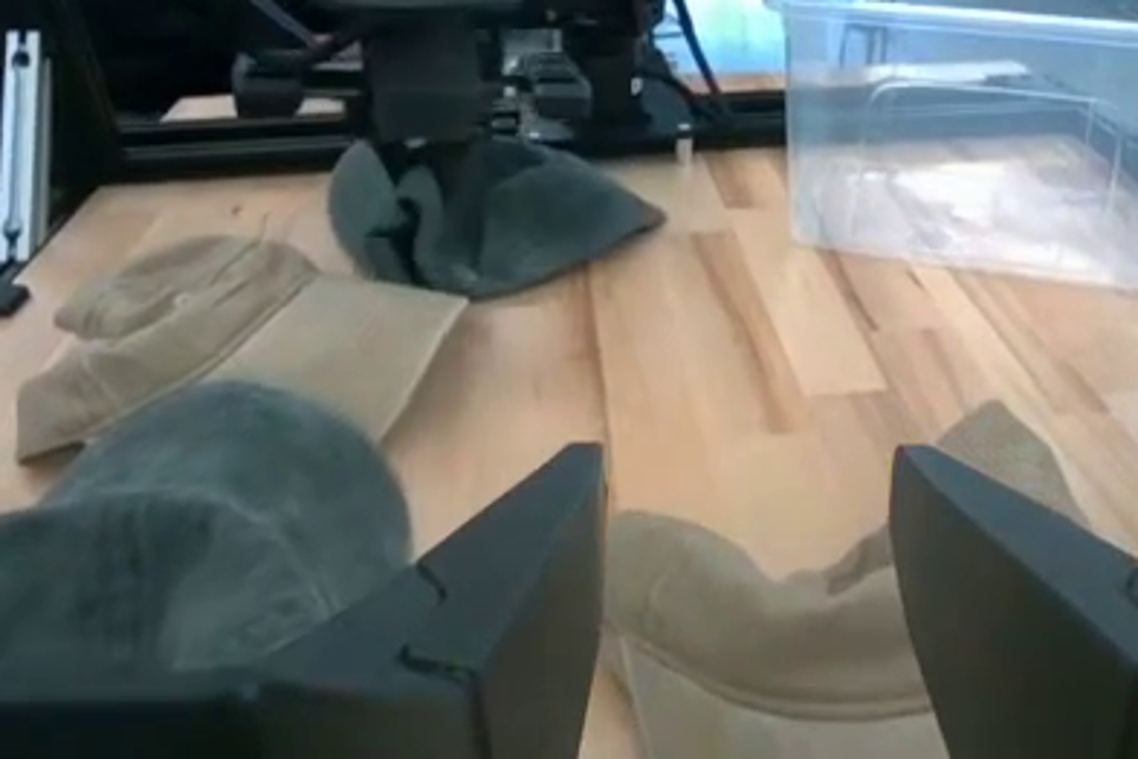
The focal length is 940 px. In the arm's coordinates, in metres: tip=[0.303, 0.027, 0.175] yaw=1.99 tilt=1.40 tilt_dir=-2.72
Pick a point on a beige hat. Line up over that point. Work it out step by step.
Beige hat: pixel (224, 308)
Spot straight below the gripper: below the image
Error right in the image ≈ -0.234 m
Error up in the image ≈ 0.309 m
Image right, in the arm's axes = (cos(yaw), sin(yaw)) = (cos(1.99), sin(1.99)) = (-0.407, 0.913)
Image up, in the arm's axes = (-sin(yaw), cos(yaw)) = (-0.913, -0.407)
Move = error right × image right + error up × image up = -0.234 × (-0.407, 0.913) + 0.309 × (-0.913, -0.407) = (-0.187, -0.339) m
Goal = tip + move = (0.303, 0.027) + (-0.187, -0.339) = (0.116, -0.312) m
Distance to move = √((-0.187)² + (-0.339)²) = 0.387 m
Lined up to begin with (within 0.02 m)? 0.387 ≥ 0.02, so no
